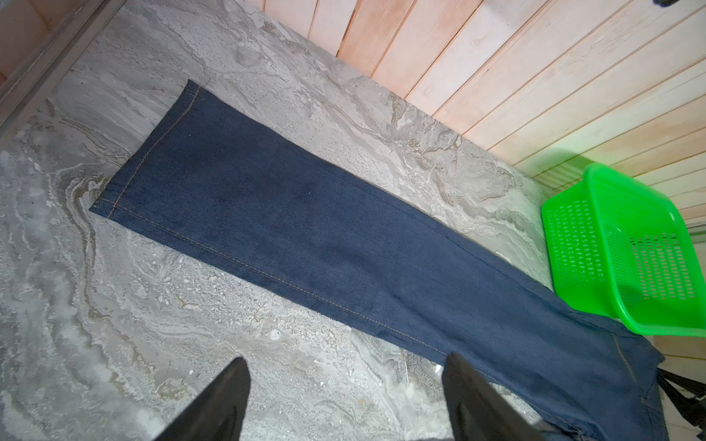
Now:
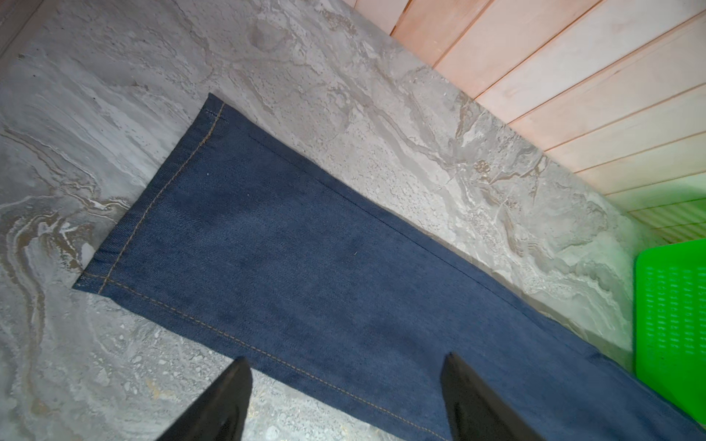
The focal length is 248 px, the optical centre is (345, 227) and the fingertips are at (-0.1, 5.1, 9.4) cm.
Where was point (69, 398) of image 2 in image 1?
[117, 307]
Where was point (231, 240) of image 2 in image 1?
[211, 181]
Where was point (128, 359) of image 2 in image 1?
[160, 279]
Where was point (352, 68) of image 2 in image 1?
[310, 77]
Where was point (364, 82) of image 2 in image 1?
[319, 86]
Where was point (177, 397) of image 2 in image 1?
[199, 307]
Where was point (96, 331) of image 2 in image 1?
[134, 258]
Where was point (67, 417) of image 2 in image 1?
[116, 321]
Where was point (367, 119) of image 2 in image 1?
[324, 111]
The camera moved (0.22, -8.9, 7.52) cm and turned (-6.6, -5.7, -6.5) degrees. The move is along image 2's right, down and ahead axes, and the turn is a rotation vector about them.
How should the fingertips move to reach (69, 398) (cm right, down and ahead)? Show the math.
Same point in image 1: (117, 307)
Lens distortion: small
Without the rotation = (117, 307) rotated by (6.6, 5.7, 6.5) degrees = (158, 249)
Shift in y = 249 - 398 = -149 px
Pixels from centre = 249 - 227 = 22 px
Depth = (focal length * move down - pixels from centre * move ahead) / shift = (248 * (-8.9) - 22 * 7.52) / (-149) = (-2207.2 - 165.44) / (-149) = -2372.64 / (-149) = 15.9 cm
Right of the camera ~ -17.8 cm
Down from the camera ~ 10.2 cm
From the fingertips = (right, down, depth) - fingertips = (-17.8, 10.2, 15.9) - (-0.1, 5.1, 9.4) = (-17.7, 5.1, 6.5) cm
Would closing now pinch that exact spot? no
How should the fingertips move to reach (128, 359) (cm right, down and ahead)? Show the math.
Same point in image 1: (160, 279)
Lens distortion: small
Without the rotation = (160, 279) rotated by (6.6, 5.7, 6.5) degrees = (195, 229)
Shift in y = 229 - 359 = -130 px
Pixels from centre = 229 - 227 = 2 px
Depth = (focal length * move down - pixels from centre * move ahead) / shift = (248 * (-8.9) - 2 * 7.52) / (-130) = (-2207.2 - 15.04) / (-130) = -2222.24 / (-130) = 17.1 cm
Right of the camera ~ -15.0 cm
Down from the camera ~ 8.5 cm
From the fingertips = (right, down, depth) - fingertips = (-15.0, 8.5, 17.1) - (-0.1, 5.1, 9.4) = (-14.9, 3.4, 7.7) cm
Would closing now pinch that exact spot? no
